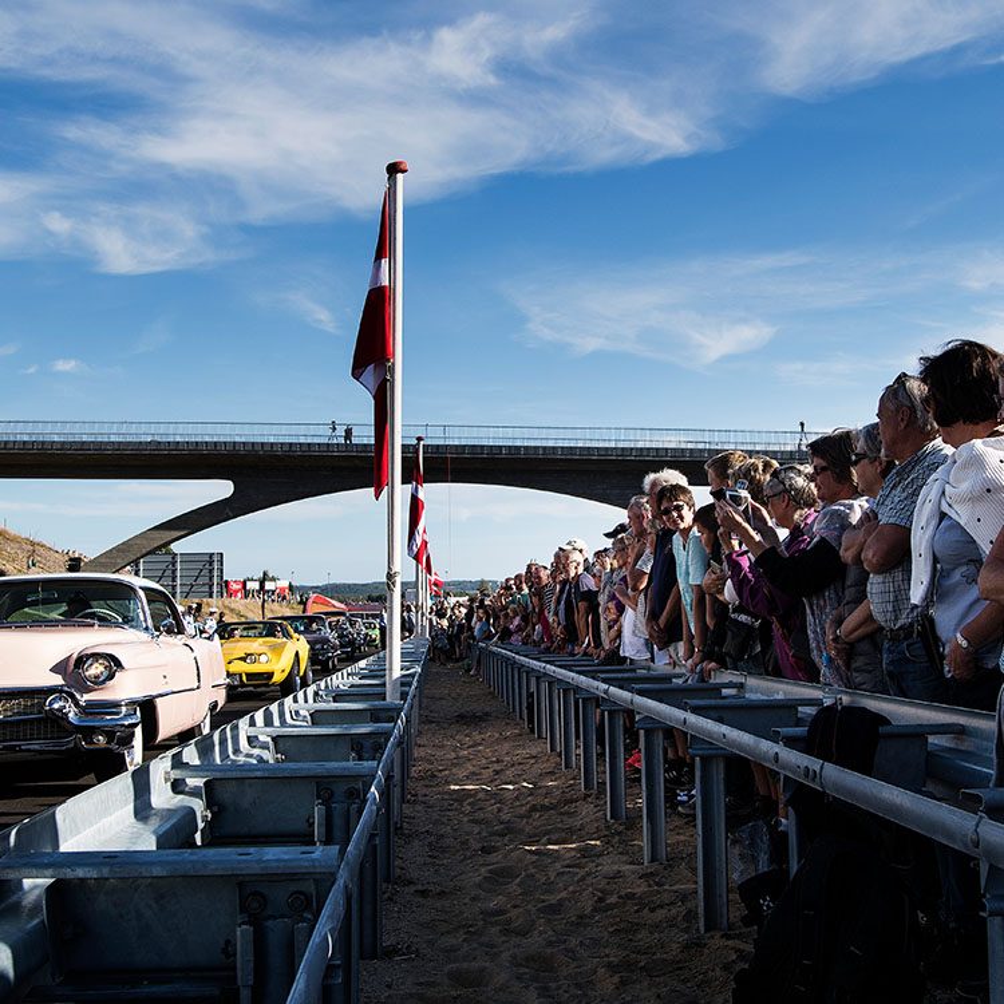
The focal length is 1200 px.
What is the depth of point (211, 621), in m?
12.96
